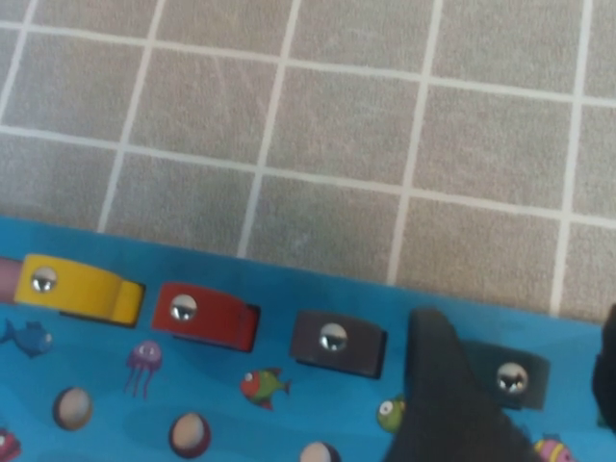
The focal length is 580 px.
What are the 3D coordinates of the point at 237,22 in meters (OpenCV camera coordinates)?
(-0.023, -0.079, 0.214)

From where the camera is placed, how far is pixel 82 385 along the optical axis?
173 millimetres

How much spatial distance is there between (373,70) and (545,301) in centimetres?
9.5

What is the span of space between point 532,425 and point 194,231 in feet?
0.384

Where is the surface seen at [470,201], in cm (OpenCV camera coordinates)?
(5.5, -1.2, 18.8)

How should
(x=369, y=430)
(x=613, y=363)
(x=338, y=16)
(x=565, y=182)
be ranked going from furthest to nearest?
1. (x=338, y=16)
2. (x=565, y=182)
3. (x=369, y=430)
4. (x=613, y=363)

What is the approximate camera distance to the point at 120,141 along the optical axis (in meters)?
0.201

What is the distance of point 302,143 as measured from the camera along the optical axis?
19.8 cm

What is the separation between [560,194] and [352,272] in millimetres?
70

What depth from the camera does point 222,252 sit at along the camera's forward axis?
0.188 m

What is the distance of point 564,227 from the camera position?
0.599 ft

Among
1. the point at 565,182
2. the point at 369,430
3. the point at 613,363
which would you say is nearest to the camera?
the point at 613,363

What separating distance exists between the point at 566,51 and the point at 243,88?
0.360ft

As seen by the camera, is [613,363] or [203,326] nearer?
[613,363]

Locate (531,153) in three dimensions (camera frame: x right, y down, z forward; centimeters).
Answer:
(7.5, -2.7, 18.9)

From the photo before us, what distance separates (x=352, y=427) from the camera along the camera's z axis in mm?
169

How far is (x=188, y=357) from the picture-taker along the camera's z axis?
0.171 m

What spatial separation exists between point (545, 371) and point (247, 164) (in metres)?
0.111

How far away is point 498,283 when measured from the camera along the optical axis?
0.593 ft

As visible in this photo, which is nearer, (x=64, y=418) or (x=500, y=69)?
(x=64, y=418)

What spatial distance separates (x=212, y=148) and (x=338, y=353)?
9.4 centimetres

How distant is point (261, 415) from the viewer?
167 mm

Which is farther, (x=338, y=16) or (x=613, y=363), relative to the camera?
(x=338, y=16)
